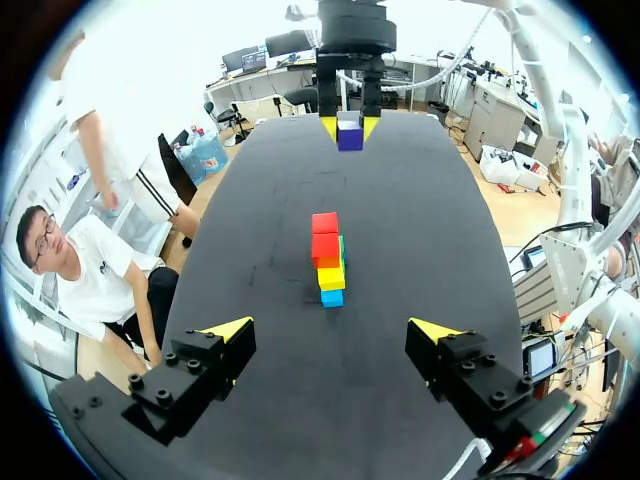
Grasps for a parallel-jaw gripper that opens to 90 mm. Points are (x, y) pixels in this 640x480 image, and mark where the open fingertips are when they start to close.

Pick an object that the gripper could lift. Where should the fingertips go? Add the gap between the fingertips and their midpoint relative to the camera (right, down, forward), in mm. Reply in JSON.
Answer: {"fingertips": [[308, 255], [348, 250]], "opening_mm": 52, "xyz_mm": [-2, 11, 267]}

